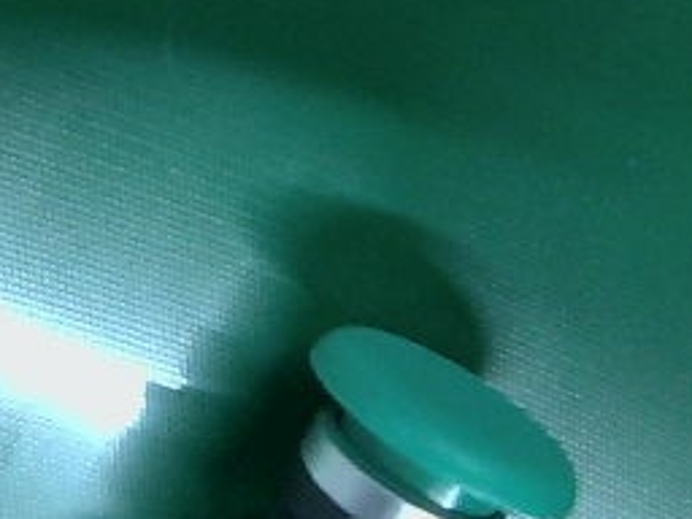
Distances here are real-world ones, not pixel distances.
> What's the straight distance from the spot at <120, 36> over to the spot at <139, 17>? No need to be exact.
4 mm
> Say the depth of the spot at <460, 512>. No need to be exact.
168 mm
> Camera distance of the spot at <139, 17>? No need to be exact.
162 mm
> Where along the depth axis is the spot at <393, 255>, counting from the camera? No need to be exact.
182 mm
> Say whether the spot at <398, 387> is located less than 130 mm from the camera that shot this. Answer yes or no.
no
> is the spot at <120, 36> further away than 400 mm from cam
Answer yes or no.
no
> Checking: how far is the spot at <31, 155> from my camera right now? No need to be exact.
165 mm
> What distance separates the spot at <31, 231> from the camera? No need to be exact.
168 mm
